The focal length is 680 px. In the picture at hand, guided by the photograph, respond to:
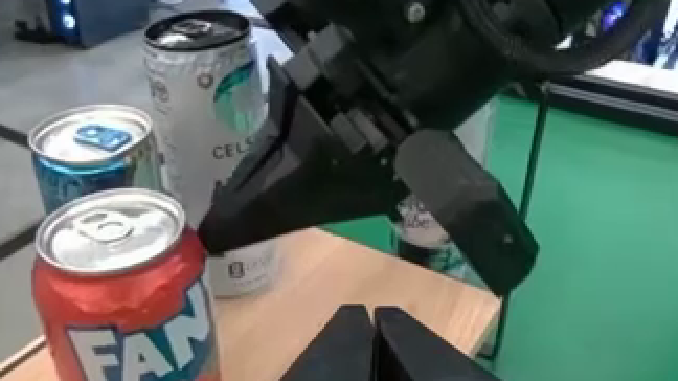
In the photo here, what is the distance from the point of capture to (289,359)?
0.368 m

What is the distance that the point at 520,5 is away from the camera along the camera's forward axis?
0.815 ft

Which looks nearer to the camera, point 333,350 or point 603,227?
point 333,350

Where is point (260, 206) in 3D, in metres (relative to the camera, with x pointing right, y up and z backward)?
(-0.032, -0.006, -0.272)

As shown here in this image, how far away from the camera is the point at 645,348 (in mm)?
450

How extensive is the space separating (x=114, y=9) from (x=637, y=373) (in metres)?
3.577

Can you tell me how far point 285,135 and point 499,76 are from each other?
86 mm

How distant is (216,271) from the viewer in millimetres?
394

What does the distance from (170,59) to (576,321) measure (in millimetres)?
323

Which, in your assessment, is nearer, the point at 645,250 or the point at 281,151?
the point at 281,151

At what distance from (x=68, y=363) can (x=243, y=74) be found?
0.161m

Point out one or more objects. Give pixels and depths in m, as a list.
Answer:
- white can (220, 149): 0.350 m

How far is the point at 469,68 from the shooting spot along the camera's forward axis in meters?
0.251

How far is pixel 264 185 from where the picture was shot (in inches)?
10.61

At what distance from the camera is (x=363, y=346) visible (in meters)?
0.088

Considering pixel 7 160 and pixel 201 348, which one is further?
pixel 7 160

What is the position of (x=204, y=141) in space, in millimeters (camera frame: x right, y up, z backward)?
(-70, 25, -347)

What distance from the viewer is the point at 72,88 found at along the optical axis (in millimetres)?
2981
